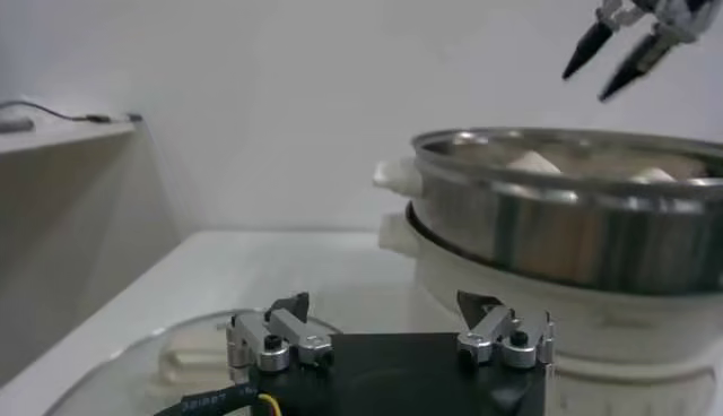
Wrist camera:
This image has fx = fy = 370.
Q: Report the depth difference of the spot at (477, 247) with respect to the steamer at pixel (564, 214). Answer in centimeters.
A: ~4.5 cm
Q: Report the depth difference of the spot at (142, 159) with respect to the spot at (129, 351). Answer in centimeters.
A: ~32.2 cm
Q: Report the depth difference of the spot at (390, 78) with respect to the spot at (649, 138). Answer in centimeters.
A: ~25.0 cm
